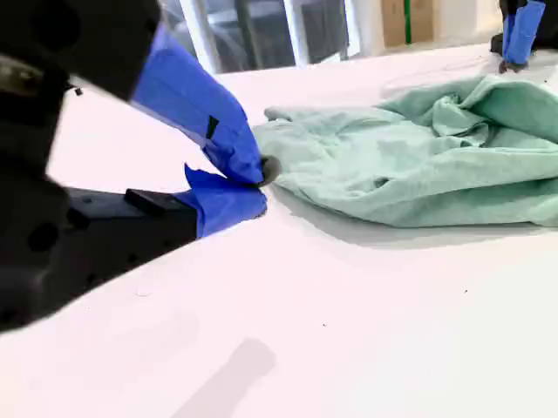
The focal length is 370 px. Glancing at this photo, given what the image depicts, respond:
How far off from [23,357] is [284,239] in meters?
0.120

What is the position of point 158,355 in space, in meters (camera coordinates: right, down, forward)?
(-0.053, 0.064, 0.144)

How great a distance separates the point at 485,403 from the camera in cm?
10.5

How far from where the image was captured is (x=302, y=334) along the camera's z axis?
0.451 feet

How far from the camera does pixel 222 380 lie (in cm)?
12.8

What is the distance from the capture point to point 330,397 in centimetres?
11.5

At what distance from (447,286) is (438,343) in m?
0.027

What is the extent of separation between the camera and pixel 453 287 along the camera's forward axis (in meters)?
0.142

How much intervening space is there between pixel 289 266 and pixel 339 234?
0.032 m

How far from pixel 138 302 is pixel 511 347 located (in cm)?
14.9

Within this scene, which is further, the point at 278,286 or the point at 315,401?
the point at 278,286

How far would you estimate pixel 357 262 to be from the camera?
0.165 meters

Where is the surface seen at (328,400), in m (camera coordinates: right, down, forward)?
(0.009, 0.066, 0.114)

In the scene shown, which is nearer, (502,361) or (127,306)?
(502,361)

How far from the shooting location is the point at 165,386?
0.431ft

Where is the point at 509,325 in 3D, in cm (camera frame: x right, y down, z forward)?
(6.8, 4.4, 12.3)

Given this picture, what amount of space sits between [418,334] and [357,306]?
0.025 meters

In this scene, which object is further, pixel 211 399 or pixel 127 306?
pixel 127 306

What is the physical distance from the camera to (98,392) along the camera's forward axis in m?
0.135

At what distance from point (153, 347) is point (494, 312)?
0.412ft

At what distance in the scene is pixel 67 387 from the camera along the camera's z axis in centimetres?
14.0
